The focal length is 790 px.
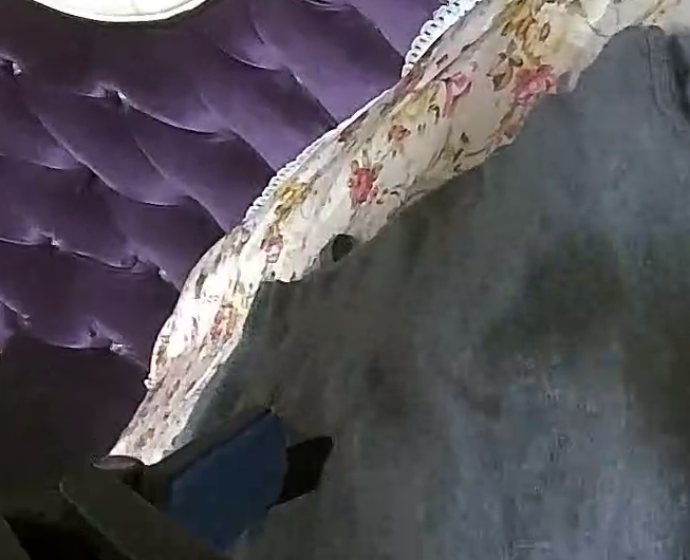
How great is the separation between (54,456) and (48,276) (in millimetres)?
178

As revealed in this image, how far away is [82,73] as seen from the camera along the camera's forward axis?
0.65 meters

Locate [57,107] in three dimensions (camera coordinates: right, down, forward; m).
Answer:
(-0.266, -0.148, 0.670)

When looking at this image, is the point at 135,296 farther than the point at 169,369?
Yes

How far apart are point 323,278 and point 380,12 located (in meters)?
0.20

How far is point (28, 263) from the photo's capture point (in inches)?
30.16

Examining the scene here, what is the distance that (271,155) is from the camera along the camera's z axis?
62.0cm

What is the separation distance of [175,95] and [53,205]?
19.9 cm

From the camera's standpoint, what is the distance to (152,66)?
24.35 inches

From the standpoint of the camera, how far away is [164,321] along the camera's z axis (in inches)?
30.73

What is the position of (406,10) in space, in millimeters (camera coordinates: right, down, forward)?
(33, -163, 458)

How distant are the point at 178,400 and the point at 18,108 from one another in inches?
12.89

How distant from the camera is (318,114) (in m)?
0.57

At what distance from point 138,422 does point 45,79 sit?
1.018 feet

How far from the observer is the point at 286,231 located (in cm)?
48.1

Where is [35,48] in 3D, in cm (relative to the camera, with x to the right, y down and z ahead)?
(-28.7, -19.7, 64.9)

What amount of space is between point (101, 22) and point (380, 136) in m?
0.36

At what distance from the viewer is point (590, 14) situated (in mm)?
267

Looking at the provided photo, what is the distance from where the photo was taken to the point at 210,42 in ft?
1.90
